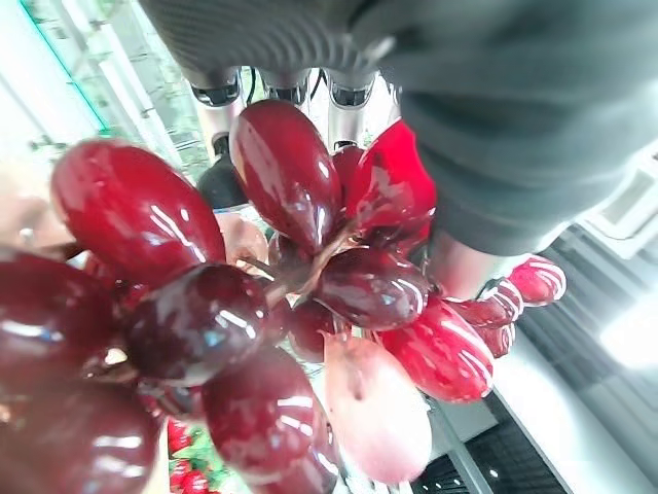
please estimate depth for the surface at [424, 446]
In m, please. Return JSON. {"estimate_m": 0.104}
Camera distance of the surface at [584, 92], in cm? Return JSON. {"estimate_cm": 4.7}
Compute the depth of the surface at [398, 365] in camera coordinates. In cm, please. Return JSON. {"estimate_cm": 10.0}
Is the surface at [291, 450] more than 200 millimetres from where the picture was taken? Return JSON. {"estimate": false}
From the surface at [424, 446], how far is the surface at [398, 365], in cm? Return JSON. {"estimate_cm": 2.9}
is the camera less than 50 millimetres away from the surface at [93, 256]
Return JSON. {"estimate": false}
